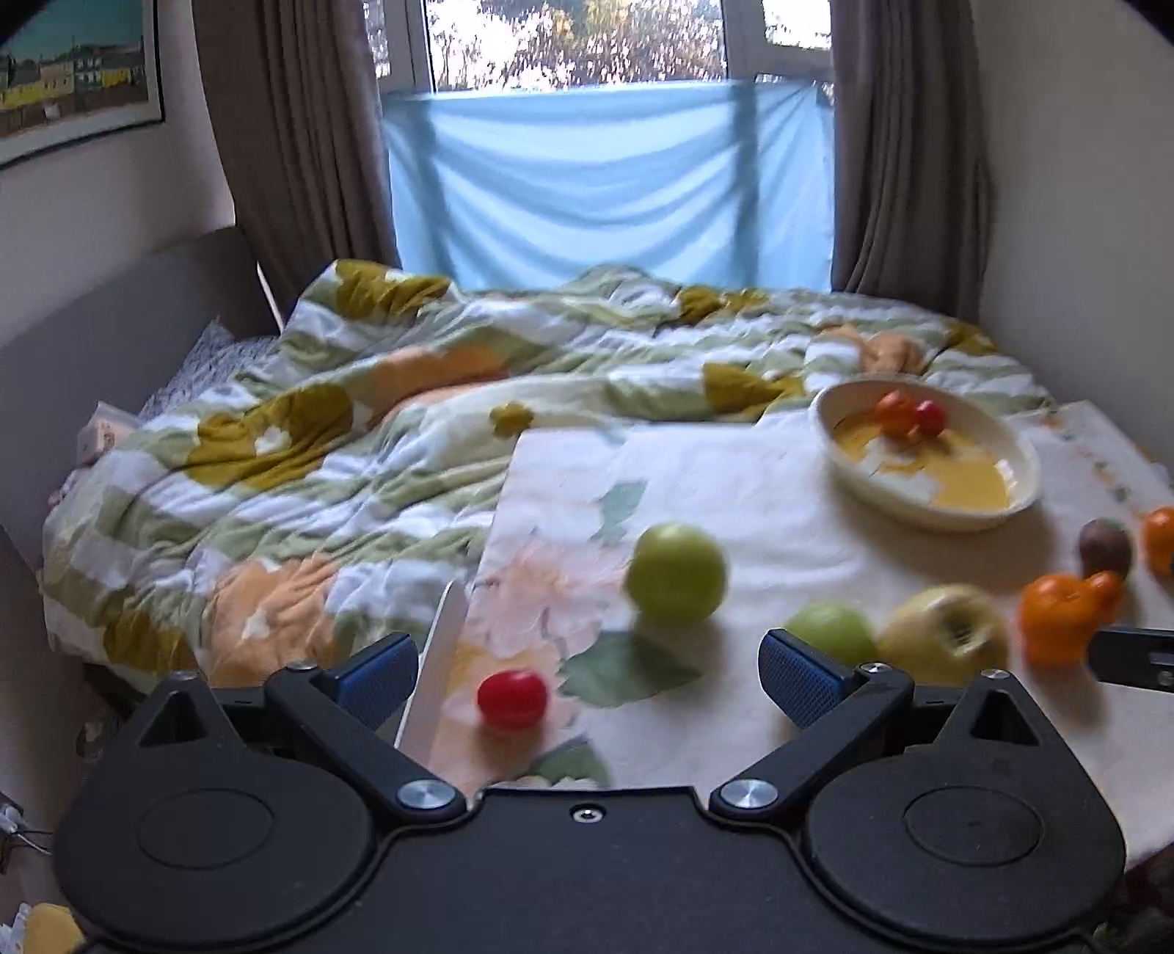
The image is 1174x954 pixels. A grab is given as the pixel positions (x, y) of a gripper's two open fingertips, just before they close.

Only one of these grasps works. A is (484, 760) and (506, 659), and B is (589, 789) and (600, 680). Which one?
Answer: A

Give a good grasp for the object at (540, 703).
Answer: [[487, 772], [527, 649]]

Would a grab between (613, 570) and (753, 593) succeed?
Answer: Yes

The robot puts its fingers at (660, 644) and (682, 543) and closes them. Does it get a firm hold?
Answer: Yes

